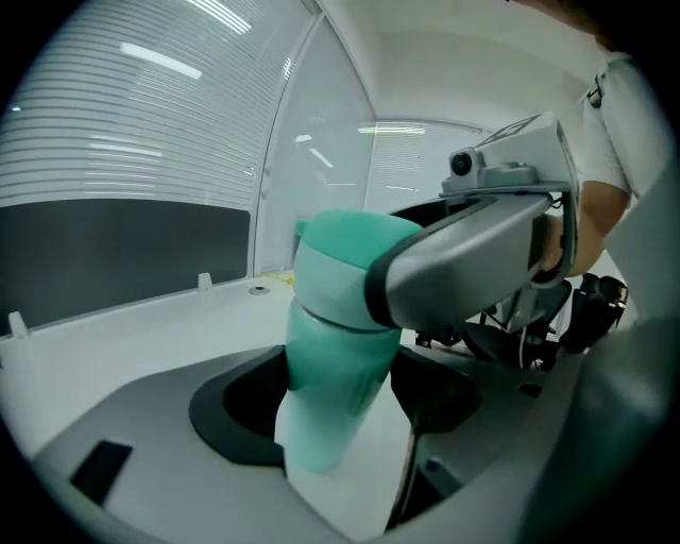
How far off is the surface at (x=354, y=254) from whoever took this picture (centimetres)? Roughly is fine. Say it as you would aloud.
Five centimetres.
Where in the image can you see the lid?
(x=335, y=259)
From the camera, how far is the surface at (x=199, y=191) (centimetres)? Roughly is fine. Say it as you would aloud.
Thirty-four centimetres.
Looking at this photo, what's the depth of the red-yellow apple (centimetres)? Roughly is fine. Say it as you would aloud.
Not in the image.
